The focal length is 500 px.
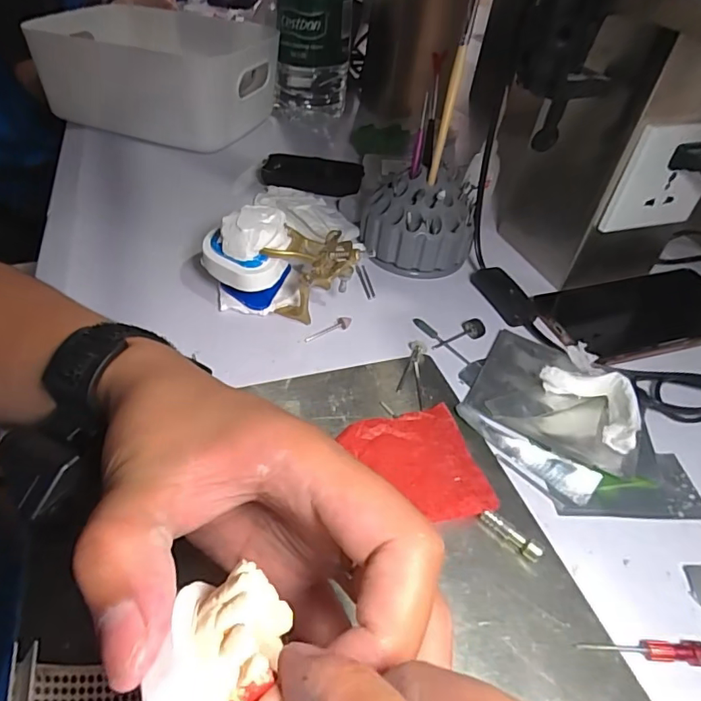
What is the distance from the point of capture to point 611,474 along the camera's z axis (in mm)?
327

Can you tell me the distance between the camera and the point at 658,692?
258 millimetres

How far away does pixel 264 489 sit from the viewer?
162 millimetres

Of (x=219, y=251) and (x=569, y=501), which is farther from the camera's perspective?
(x=219, y=251)

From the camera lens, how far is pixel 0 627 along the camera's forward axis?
0.238m

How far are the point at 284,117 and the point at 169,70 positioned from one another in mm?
218

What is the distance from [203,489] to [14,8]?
2.747 ft

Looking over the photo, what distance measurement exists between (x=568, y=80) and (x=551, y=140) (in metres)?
0.052

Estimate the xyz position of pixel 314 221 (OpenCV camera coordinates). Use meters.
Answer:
(-0.036, -0.127, 0.468)

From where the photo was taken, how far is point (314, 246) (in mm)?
377

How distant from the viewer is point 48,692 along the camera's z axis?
0.180m

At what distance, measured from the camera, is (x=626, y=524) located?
0.312 meters

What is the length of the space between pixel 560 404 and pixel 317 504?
0.842ft

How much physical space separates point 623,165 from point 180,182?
0.436 meters

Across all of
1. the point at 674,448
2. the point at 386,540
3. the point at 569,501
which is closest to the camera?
the point at 386,540

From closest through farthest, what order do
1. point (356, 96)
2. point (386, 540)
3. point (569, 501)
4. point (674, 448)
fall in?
point (386, 540), point (569, 501), point (674, 448), point (356, 96)

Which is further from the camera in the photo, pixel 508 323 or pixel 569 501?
pixel 508 323

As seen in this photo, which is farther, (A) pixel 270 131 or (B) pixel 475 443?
(A) pixel 270 131

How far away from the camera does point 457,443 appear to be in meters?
0.326

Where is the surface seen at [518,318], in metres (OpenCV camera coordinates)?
(0.132, -0.029, 0.411)

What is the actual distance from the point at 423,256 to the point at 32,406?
31.3cm

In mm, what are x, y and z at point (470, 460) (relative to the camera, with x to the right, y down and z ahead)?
(70, 63, 318)

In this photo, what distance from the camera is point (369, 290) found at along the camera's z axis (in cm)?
43.2
